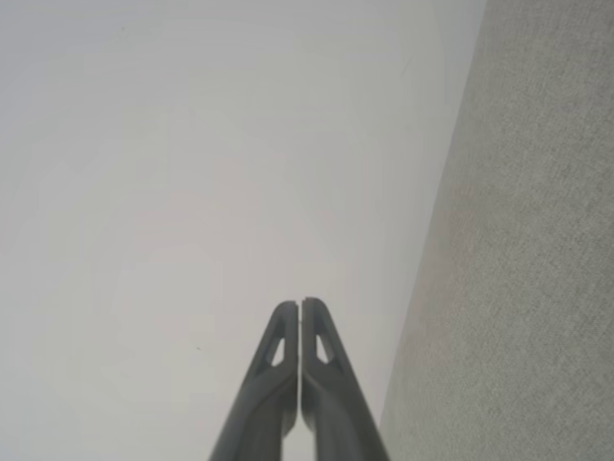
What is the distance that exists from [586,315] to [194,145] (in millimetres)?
413

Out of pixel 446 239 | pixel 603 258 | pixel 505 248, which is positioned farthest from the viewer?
pixel 446 239

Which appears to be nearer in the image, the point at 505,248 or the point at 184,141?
the point at 505,248

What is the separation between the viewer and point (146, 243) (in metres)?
0.52

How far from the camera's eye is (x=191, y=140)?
470mm

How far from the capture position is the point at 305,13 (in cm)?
43.1

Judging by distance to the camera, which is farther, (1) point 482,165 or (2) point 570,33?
(1) point 482,165

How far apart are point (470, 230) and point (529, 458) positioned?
15.3 cm

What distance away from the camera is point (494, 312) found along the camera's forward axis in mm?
262

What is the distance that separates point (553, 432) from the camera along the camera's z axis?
0.20 metres

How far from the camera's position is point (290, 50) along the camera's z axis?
0.45 metres

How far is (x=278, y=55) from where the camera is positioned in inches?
17.56

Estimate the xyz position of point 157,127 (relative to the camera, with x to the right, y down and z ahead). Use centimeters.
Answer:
(-17.2, -11.9, 46.0)

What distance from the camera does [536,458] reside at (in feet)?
0.70

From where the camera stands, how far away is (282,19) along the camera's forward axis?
433 mm

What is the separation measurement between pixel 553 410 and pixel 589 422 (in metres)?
0.02

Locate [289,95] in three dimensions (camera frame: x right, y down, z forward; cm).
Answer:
(-2.0, -15.4, 46.2)

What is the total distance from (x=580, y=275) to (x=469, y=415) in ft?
0.50

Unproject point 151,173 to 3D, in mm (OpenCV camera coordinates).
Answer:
(-188, -68, 481)

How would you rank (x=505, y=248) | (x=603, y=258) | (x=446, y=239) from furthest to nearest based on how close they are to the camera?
(x=446, y=239) → (x=505, y=248) → (x=603, y=258)

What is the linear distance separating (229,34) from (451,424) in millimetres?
432

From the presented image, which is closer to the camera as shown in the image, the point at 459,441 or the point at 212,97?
the point at 459,441
